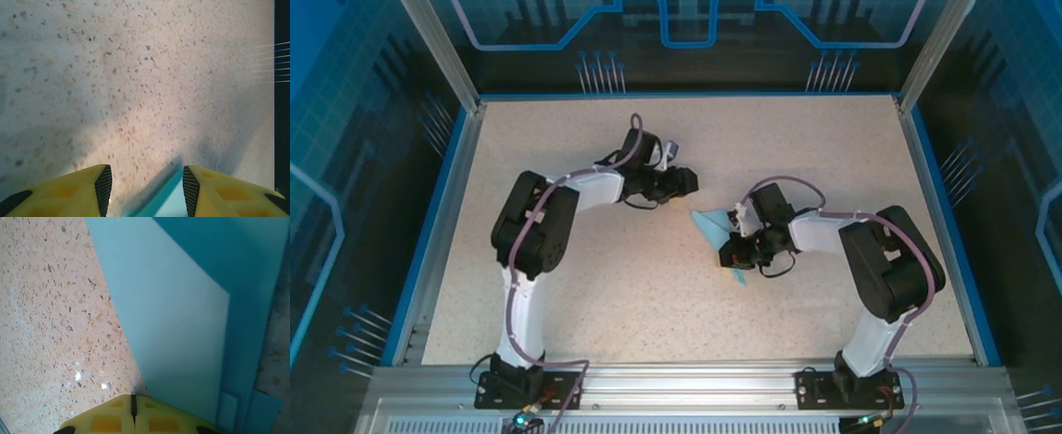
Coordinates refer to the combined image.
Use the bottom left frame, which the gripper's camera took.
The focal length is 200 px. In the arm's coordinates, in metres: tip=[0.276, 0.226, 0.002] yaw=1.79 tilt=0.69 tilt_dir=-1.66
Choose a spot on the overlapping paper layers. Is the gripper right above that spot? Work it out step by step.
Overlapping paper layers: pixel (172, 321)
Where the gripper would land: (135, 405)
Offset right in the image ≈ 0.019 m
Offset up in the image ≈ 0.044 m
Image right, in the arm's axes = (cos(yaw), sin(yaw)) = (cos(1.79), sin(1.79)) = (-0.217, 0.976)
Image up, in the arm's axes = (-sin(yaw), cos(yaw)) = (-0.976, -0.217)
Move = offset right · image right + offset up · image up = 0.019 · (-0.217, 0.976) + 0.044 · (-0.976, -0.217) = (-0.047, 0.009) m
Goal = tip + move = (0.276, 0.226) + (-0.047, 0.009) = (0.229, 0.235) m
Length of the move = √((-0.047)² + 0.009²) = 0.048 m
Lined up (within 0.02 m)? 0.048 ≥ 0.02, so no
